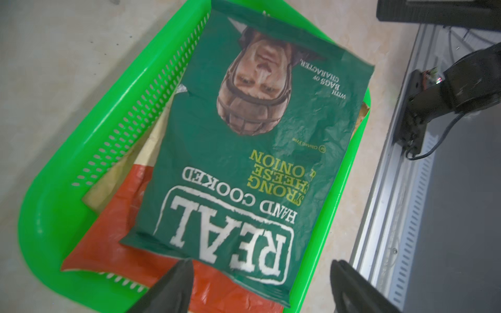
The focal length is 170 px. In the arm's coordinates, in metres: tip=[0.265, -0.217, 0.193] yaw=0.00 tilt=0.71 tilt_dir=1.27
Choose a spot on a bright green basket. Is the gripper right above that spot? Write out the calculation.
Bright green basket: at (56, 220)
Where the gripper would land: (237, 239)
Error right in the picture ~ -0.151 m
Error up in the picture ~ 0.018 m
Picture right, in the arm's axes = (cos(yaw), sin(yaw)) = (cos(0.00), sin(0.00)) = (1.000, 0.000)
Picture up, in the arm's axes = (-sin(yaw), cos(yaw)) = (0.000, 1.000)
Move = error right * picture right + error up * picture up = -0.151 * (1.000, 0.000) + 0.018 * (0.000, 1.000) = (-0.151, 0.018) m
New position = tip + move = (0.265, -0.217) + (-0.151, 0.018) = (0.114, -0.199) m
Length of the move = sqrt((-0.151)**2 + 0.018**2) = 0.152 m
Lined up (within 0.02 m)? 0.152 >= 0.02, so no
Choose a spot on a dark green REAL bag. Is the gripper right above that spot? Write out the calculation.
Dark green REAL bag: at (265, 113)
Where the gripper would land: (237, 239)
Error right in the picture ~ 0.025 m
Error up in the picture ~ 0.114 m
Picture right, in the arm's axes = (cos(yaw), sin(yaw)) = (cos(0.00), sin(0.00)) = (1.000, 0.000)
Picture up, in the arm's axes = (-sin(yaw), cos(yaw)) = (0.000, 1.000)
Move = error right * picture right + error up * picture up = 0.025 * (1.000, 0.000) + 0.114 * (0.000, 1.000) = (0.025, 0.114) m
New position = tip + move = (0.265, -0.217) + (0.025, 0.114) = (0.290, -0.103) m
Length of the move = sqrt(0.025**2 + 0.114**2) = 0.117 m
Lined up (within 0.02 m)? 0.117 >= 0.02, so no
